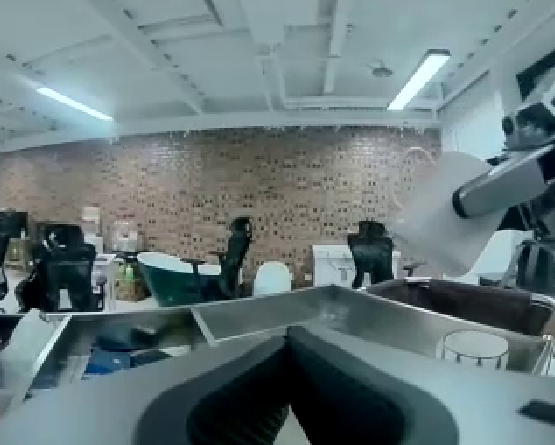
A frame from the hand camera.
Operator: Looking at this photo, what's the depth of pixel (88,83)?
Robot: It's roughly 269 cm from the lens.
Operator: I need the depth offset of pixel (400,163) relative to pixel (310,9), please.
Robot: Pixel (400,163) sits 196 cm further back.
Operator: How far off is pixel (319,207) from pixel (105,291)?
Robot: Somewhere around 272 cm.
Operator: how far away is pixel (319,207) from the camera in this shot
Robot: I'd estimate 347 cm.
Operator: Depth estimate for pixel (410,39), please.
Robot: Close to 205 cm.
